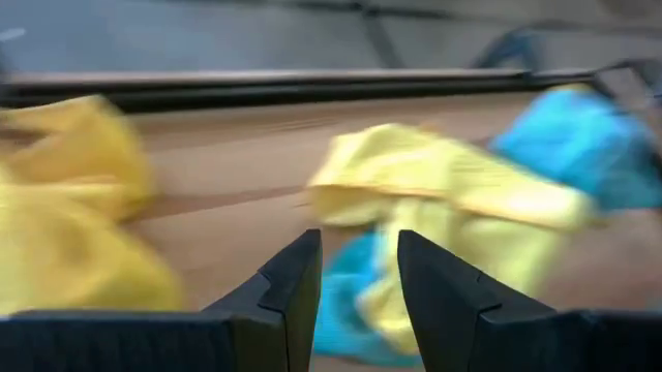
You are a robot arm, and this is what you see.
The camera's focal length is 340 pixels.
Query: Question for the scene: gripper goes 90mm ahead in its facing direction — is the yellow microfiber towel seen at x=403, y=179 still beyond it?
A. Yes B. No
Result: A. Yes
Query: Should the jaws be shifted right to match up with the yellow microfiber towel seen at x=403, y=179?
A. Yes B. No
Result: A. Yes
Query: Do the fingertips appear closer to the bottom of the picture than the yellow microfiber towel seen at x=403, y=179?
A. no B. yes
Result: B. yes
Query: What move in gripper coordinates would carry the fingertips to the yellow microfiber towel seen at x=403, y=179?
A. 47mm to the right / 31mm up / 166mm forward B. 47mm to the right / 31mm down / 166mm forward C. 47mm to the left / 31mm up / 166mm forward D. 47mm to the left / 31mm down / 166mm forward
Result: B. 47mm to the right / 31mm down / 166mm forward
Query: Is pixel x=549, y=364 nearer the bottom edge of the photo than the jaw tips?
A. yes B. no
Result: A. yes
